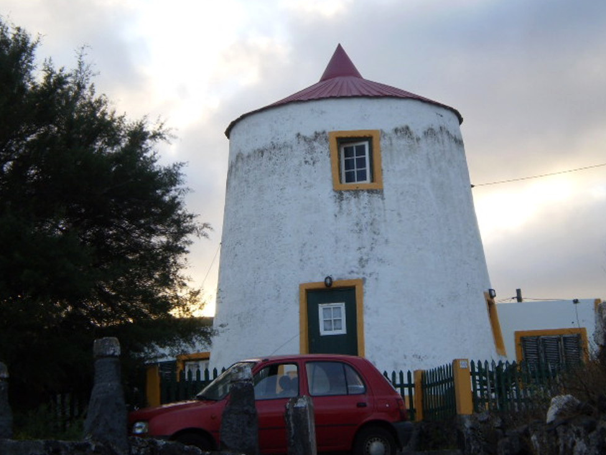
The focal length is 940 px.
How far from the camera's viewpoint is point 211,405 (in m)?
11.6

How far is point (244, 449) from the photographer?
9247 mm

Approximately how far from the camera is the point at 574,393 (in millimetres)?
10188

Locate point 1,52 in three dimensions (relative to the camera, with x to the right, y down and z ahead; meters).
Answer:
(-4.49, -2.61, 13.95)

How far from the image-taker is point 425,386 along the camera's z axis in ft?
52.4

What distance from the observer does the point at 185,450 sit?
8.22 m

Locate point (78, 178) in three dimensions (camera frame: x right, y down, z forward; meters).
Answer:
(-3.38, -0.73, 14.12)

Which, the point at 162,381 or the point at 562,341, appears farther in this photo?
the point at 562,341

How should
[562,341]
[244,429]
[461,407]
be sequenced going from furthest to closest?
1. [562,341]
2. [461,407]
3. [244,429]

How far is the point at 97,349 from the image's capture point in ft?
28.4

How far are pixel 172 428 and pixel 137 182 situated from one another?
5040mm

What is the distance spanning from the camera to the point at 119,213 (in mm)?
15273

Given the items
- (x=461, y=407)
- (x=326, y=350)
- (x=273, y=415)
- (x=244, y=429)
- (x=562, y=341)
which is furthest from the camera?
(x=562, y=341)

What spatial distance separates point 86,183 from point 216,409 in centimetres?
455

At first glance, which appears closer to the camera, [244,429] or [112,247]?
[244,429]

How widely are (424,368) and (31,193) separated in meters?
8.40

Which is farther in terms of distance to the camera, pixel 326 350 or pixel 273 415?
pixel 326 350

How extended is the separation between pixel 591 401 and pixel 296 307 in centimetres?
987

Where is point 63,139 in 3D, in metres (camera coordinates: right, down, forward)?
(-3.63, -1.34, 14.20)

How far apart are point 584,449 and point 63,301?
7804mm

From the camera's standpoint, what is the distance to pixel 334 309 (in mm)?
18832

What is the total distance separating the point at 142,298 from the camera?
48.2 ft

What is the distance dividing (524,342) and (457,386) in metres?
11.5
